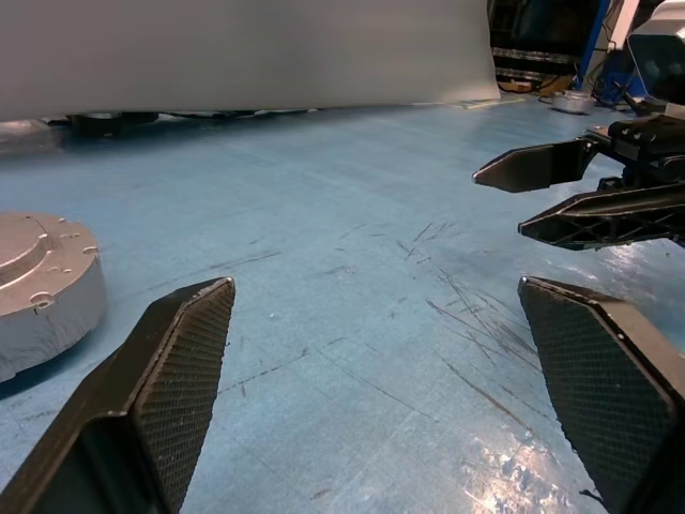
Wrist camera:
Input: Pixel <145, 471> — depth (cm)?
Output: Roughly 6.3 centimeters.
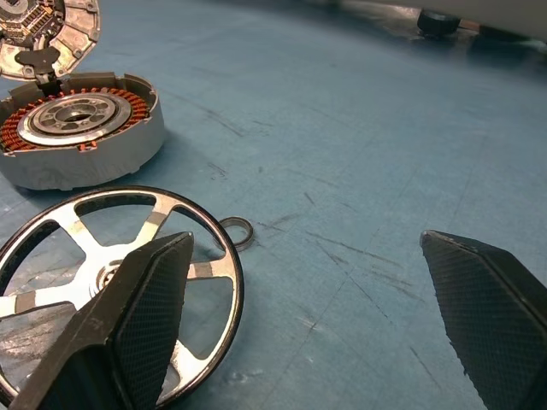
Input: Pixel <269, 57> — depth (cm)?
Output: Roughly 34.9 centimeters.
